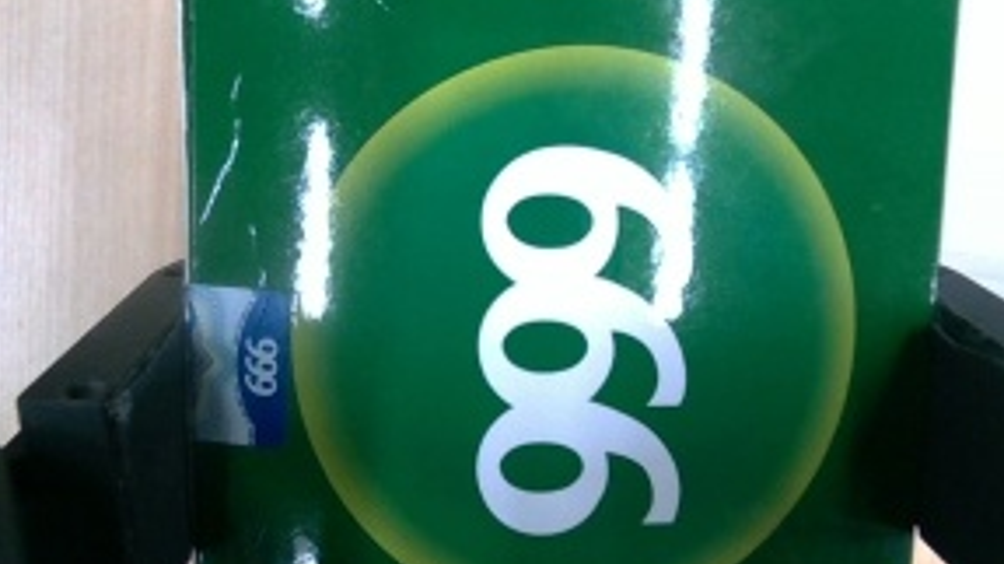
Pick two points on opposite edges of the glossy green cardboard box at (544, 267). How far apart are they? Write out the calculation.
Actual span ≈ 6.7 cm
Opposite edges: (190, 267), (932, 267)
Apparent span = 932 - 190 = 742 px
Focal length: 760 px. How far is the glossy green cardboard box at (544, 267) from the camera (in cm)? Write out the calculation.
Distance from the camera = focal length · actual span / apparent span = 760 · 6.7 / 742 = 6.9 cm
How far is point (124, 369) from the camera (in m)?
0.063
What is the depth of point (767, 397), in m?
0.068
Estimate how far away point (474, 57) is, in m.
0.064
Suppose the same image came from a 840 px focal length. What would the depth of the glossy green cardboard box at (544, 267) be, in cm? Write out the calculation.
Distance from the camera = focal length · actual span / apparent span = 840 · 6.7 / 742 = 7.6 cm
